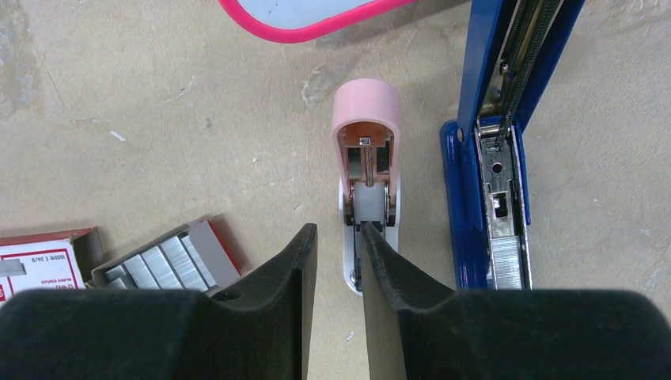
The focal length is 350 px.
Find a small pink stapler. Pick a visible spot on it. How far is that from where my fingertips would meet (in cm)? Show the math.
Where the fingertips would meet: at (338, 230), depth: about 15.0 cm
Small pink stapler: at (366, 103), depth: about 10.3 cm
Ahead = object depth - fingertip depth = 10.3 - 15.0 = -4.7 cm
Right of the fingertips: about 0.9 cm
Down from the fingertips: about -4.3 cm
Total distance = sqrt(ahead^2 + right^2 + down^2) = sqrt((-4.7)^2 + 0.9^2 + (-4.3)^2) = 6.4 cm
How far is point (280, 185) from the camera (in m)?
0.179
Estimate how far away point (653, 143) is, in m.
0.156
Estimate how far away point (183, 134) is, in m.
0.180
